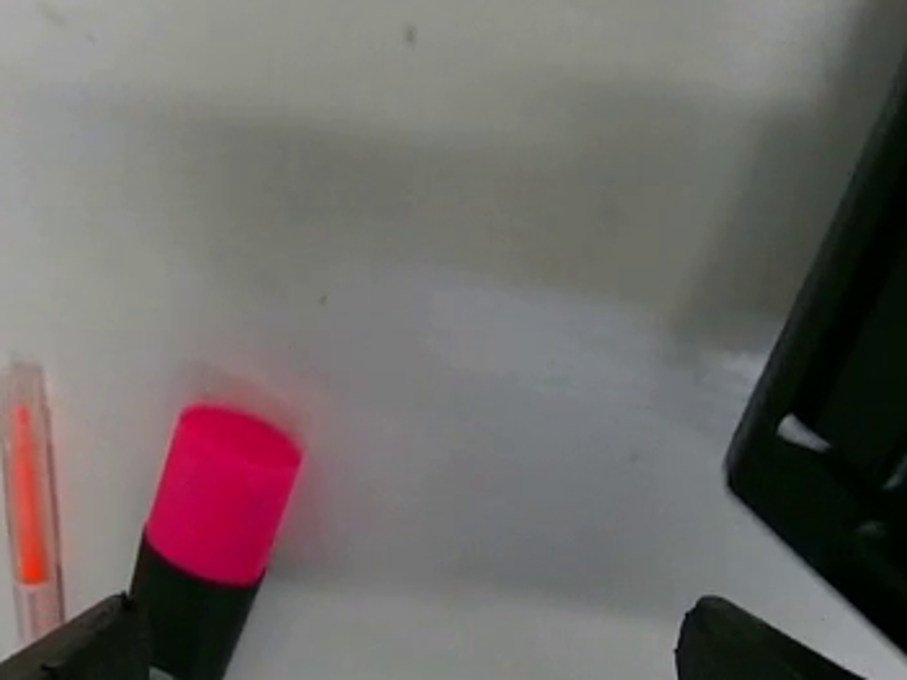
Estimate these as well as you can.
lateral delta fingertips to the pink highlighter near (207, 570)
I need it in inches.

left 1.7 in

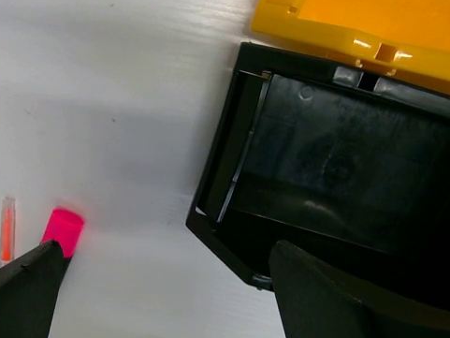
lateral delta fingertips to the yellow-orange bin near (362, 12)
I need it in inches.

right 4.6 in

